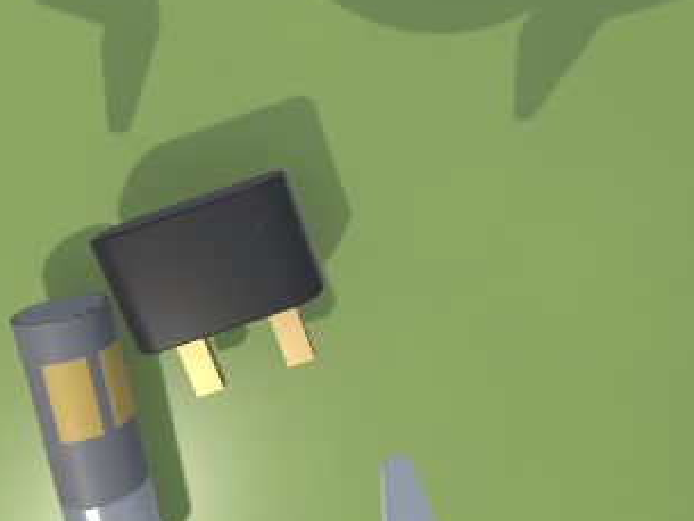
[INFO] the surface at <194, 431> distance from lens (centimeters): 17
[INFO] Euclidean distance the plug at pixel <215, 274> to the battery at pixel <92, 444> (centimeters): 5
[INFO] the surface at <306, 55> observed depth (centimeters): 15
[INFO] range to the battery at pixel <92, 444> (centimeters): 15
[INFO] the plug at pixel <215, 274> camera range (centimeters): 14
